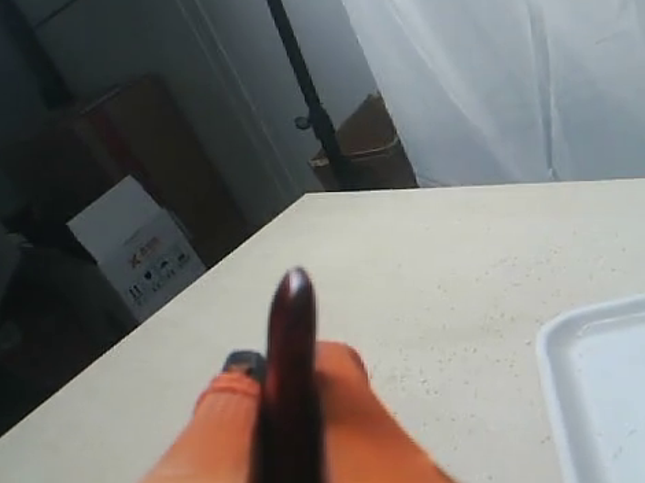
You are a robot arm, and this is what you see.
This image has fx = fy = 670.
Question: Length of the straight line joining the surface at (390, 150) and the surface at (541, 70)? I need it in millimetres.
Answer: 244

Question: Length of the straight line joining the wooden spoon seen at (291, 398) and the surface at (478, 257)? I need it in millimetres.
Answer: 486

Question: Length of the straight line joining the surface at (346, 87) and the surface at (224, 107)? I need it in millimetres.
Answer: 498

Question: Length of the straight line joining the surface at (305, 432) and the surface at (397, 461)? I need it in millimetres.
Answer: 15

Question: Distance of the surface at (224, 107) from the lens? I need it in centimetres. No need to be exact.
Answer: 167

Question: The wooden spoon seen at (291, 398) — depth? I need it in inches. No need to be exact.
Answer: 4

